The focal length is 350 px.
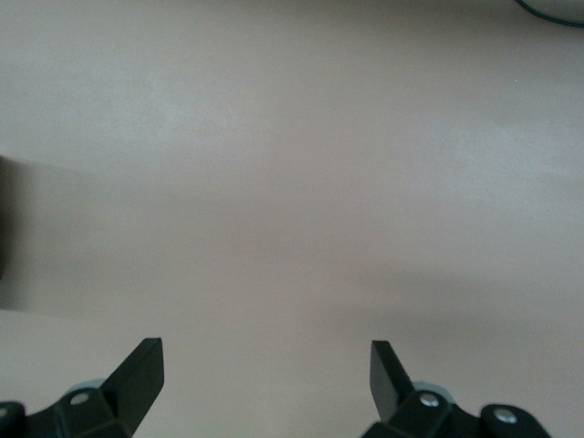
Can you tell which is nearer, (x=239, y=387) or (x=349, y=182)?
(x=349, y=182)

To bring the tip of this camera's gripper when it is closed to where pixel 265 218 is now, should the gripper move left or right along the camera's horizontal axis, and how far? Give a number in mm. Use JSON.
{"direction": "left", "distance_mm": 37}

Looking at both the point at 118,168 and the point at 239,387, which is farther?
the point at 239,387

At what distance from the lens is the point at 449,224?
0.580 metres

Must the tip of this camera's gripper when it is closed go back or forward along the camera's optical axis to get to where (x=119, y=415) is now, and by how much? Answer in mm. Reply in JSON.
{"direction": "back", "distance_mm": 48}

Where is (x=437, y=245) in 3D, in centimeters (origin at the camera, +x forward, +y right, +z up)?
(58.4, 23.7, -4.1)

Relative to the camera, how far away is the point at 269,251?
0.586m

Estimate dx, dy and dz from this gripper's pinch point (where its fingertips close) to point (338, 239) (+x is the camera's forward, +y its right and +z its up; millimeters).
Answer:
(420, 83, 28)

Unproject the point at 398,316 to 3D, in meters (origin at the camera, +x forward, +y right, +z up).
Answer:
(0.598, 0.176, -0.163)

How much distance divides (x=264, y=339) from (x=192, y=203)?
262mm

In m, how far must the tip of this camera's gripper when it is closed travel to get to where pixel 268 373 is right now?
0.494

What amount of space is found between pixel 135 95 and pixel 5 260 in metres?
0.358

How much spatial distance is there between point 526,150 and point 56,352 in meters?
0.864

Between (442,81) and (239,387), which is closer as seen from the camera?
(442,81)

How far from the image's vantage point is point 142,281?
1.947 feet

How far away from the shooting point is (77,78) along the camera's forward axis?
21.90 inches

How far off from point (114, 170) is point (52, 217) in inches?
5.28

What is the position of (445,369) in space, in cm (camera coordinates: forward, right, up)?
(60.8, 26.2, -25.8)

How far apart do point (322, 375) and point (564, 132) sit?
0.564 metres

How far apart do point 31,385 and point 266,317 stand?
43.5 centimetres

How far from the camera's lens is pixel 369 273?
0.590 m

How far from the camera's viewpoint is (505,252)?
58.5cm

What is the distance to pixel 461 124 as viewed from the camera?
56.1cm

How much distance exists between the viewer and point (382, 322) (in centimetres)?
59.9

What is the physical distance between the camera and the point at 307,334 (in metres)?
0.602
